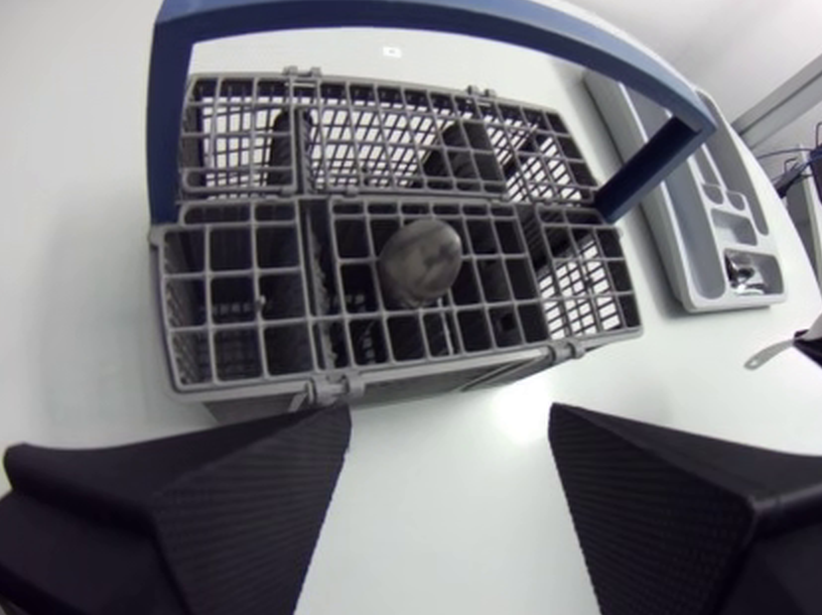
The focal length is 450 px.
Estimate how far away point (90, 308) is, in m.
0.213
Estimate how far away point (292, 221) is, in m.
0.159
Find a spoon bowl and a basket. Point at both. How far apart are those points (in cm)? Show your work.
Spoon bowl: pixel (425, 258), depth ≈ 15.5 cm
Basket: pixel (390, 239), depth ≈ 16.4 cm
Difference across the image ≈ 1.6 cm
Depth difference = 16.4 - 15.5 = 0.9 cm
Total distance = sqrt(difference across the image^2 + depth difference^2) = sqrt(1.6^2 + 0.9^2) = 1.8 cm
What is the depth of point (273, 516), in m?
0.076
